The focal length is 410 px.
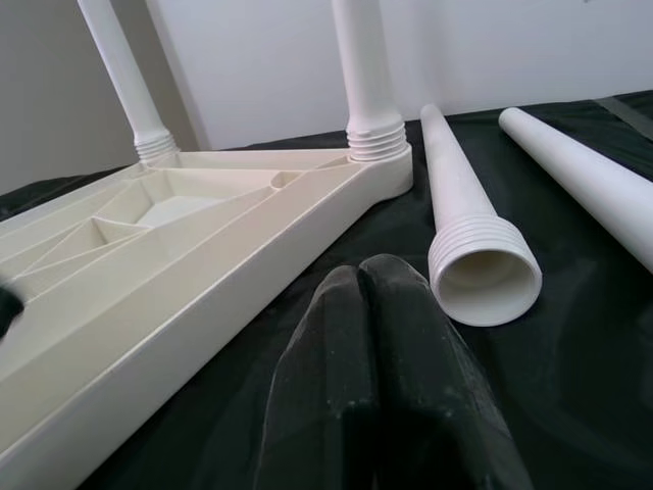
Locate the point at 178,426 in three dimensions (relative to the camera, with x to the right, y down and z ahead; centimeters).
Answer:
(-6.7, 8.5, 18.7)

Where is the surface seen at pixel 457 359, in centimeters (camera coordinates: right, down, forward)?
(1.9, 1.8, 6.0)

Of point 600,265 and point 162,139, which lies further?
point 162,139

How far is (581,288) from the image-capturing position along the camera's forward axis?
0.192m

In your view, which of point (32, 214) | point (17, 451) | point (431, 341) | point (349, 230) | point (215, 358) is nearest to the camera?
point (431, 341)

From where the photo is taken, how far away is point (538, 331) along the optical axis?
0.570 feet

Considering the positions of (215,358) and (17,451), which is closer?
(17,451)

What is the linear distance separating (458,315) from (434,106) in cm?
40.1

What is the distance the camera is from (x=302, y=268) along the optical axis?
0.265 meters

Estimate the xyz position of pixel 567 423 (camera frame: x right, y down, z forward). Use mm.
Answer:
(81, 62, 138)

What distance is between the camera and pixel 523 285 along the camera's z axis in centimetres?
17.8

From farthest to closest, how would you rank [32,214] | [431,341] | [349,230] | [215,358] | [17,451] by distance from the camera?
[32,214], [349,230], [215,358], [17,451], [431,341]

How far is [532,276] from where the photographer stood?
174 mm

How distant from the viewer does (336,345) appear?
0.205 feet

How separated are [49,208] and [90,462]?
1.150 ft

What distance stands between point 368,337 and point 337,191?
0.225m

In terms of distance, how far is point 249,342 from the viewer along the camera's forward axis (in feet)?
0.736

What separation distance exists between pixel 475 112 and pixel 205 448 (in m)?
0.491

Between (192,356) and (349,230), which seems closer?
(192,356)

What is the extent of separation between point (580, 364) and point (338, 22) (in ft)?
0.886

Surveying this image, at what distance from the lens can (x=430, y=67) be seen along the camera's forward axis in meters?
0.516

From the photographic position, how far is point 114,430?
181mm

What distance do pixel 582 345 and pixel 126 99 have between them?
0.552 metres
